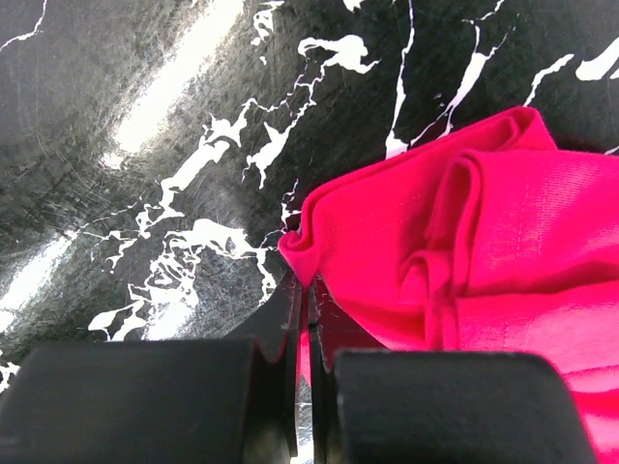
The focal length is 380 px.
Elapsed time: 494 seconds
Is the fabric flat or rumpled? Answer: Rumpled and folded
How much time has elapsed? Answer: 494 seconds have elapsed.
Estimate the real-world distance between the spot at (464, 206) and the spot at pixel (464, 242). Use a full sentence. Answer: The spot at (464, 206) and the spot at pixel (464, 242) are 1.1 cm apart.
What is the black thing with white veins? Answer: A marble-patterned surface
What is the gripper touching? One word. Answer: Cloth
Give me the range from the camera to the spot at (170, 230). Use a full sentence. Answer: In camera coordinates, the spot at (170, 230) has a depth of 14.1 cm.
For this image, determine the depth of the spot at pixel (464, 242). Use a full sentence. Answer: The distance between the camera and the spot at pixel (464, 242) comes out to 12.0 cm.
